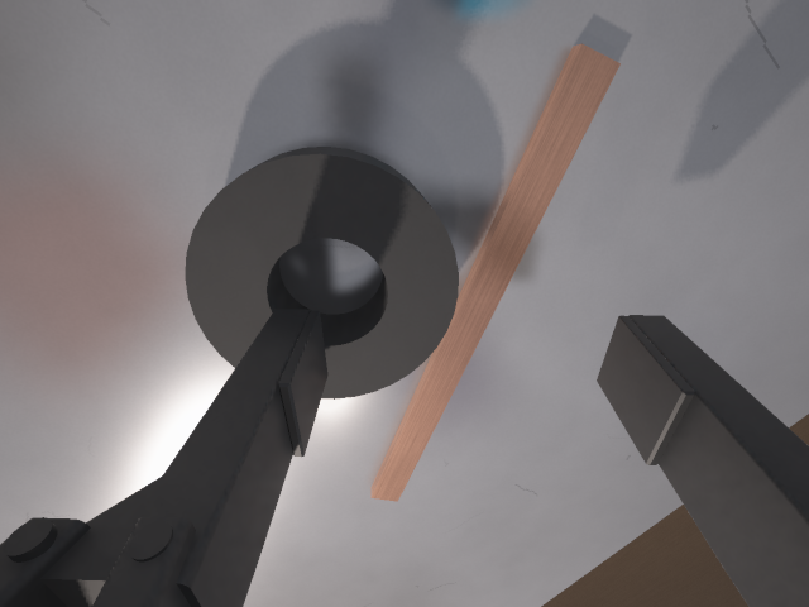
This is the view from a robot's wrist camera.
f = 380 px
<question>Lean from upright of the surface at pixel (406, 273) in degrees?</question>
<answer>About 90°</answer>
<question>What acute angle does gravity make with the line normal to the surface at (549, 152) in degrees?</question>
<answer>About 0°</answer>
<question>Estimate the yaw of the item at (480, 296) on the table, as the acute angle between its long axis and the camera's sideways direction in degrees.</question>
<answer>About 70°</answer>
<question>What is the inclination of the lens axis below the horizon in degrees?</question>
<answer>About 62°</answer>
